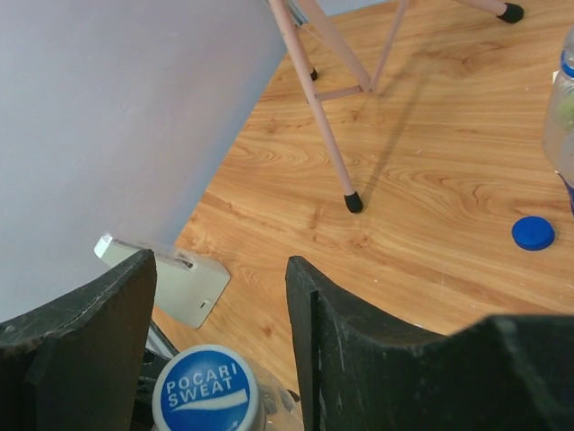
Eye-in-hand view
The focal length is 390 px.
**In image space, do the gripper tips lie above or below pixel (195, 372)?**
Above

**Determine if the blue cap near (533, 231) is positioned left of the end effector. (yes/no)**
No

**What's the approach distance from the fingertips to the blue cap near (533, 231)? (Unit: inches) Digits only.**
4.9

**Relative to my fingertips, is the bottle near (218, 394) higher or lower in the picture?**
Lower

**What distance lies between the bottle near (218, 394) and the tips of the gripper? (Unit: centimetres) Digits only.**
5.7

